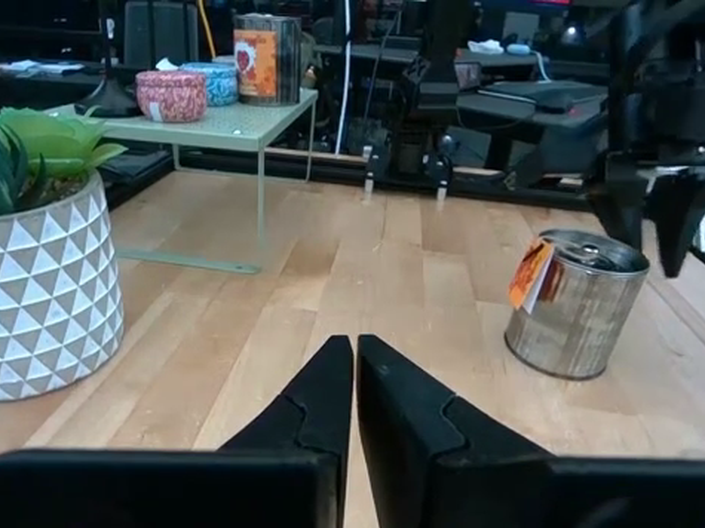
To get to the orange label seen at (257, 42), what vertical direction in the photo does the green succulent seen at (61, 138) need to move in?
Up
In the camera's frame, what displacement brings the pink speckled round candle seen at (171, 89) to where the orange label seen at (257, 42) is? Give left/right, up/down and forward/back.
Right by 2.5 inches, up by 3.5 inches and forward by 3.9 inches
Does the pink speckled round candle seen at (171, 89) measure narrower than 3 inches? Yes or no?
Yes
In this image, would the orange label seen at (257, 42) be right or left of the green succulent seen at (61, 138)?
Right
